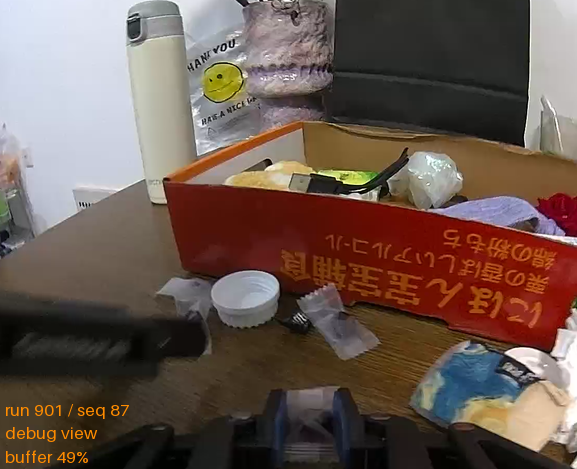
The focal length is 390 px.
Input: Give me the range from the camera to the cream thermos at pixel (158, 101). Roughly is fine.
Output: 378 mm.
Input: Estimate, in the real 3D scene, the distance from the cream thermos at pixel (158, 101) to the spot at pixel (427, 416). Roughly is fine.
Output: 377 mm.
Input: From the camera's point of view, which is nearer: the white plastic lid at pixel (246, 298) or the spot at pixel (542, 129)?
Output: The white plastic lid at pixel (246, 298).
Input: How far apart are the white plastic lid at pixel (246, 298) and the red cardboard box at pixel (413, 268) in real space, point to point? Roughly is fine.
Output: 96 mm.
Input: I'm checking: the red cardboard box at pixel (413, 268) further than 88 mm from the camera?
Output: Yes.
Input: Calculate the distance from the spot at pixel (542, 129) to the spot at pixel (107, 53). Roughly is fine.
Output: 962 mm.
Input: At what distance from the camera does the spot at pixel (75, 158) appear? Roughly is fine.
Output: 1108 mm.
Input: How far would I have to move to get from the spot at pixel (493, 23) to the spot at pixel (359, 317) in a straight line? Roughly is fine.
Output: 381 mm.
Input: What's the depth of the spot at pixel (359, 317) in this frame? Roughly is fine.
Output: 221 mm.
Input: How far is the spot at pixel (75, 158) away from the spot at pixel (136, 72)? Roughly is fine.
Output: 916 mm.
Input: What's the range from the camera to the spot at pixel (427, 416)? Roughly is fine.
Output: 146 mm.
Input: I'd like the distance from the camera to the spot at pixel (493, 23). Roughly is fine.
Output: 354 mm.
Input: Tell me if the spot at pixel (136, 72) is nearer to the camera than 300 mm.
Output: No.
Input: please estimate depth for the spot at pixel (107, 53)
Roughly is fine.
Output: 846 mm.
